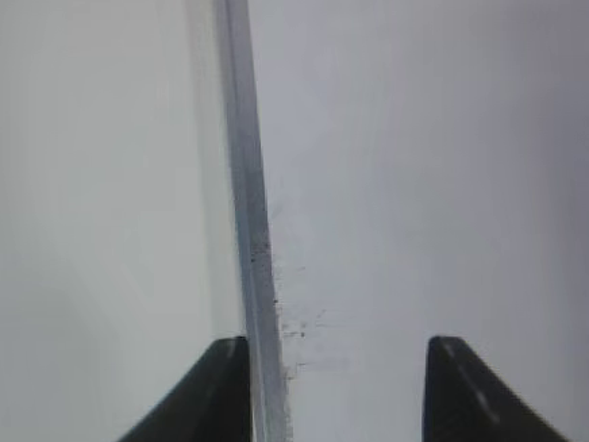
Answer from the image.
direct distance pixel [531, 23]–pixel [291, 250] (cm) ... 18.3
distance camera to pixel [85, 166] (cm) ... 33.6
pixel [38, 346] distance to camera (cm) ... 32.5
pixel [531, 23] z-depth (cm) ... 36.1
